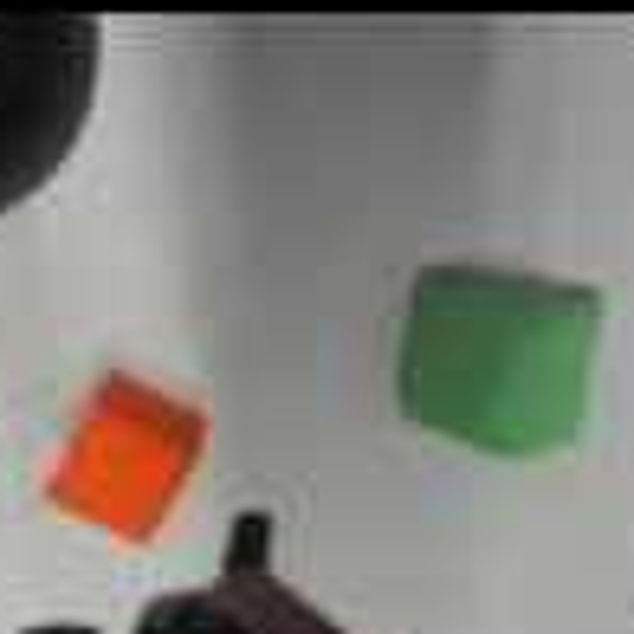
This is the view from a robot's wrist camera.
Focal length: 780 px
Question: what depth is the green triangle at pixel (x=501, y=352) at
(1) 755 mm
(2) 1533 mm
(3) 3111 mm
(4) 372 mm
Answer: (4)

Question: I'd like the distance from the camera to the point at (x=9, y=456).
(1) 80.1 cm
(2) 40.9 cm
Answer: (2)

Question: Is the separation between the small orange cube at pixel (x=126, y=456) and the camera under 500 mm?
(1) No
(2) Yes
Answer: (2)

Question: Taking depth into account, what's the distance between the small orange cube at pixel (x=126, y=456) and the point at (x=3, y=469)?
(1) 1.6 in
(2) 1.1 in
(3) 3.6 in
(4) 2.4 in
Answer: (3)

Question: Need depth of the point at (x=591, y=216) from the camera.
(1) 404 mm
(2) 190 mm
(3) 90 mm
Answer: (1)

